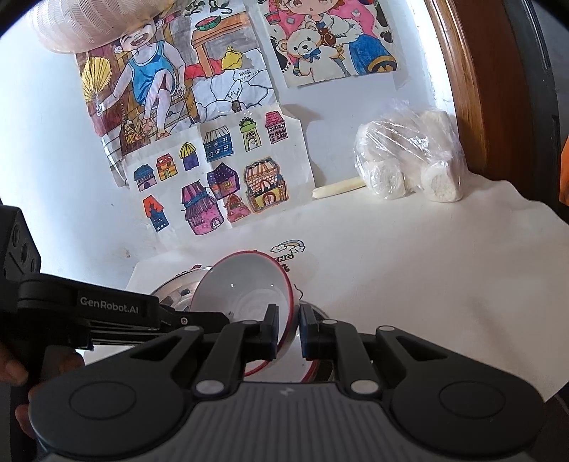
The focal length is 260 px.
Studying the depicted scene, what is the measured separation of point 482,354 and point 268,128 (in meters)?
0.498

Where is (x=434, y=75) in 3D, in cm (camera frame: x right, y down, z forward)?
(34.0, -39.8, 44.6)

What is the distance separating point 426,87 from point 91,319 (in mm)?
697

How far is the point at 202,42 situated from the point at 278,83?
17.8 cm

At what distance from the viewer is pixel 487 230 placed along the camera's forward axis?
0.954ft

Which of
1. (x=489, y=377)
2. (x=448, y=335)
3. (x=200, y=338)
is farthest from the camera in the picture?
(x=448, y=335)

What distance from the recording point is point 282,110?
464 mm

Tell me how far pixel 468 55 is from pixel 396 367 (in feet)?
1.888

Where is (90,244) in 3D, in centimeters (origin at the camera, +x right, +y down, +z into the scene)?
(-49.3, -0.6, 52.5)

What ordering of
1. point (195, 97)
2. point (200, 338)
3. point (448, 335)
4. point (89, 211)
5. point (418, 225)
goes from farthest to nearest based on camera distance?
point (89, 211), point (195, 97), point (418, 225), point (448, 335), point (200, 338)

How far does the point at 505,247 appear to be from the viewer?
250 millimetres

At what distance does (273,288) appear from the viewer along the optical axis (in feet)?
0.554

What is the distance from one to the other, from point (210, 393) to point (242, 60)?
1.756ft

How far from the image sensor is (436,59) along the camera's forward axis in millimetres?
407

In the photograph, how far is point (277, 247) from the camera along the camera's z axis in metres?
0.434

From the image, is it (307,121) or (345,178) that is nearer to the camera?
(307,121)

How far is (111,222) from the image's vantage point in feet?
1.681

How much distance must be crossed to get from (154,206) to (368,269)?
0.451 metres

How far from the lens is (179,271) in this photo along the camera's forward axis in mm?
463

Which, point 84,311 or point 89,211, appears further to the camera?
point 89,211

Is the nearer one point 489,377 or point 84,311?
point 489,377

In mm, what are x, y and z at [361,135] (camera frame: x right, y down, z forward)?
(132, -197, 427)

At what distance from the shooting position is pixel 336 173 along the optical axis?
1.783 feet
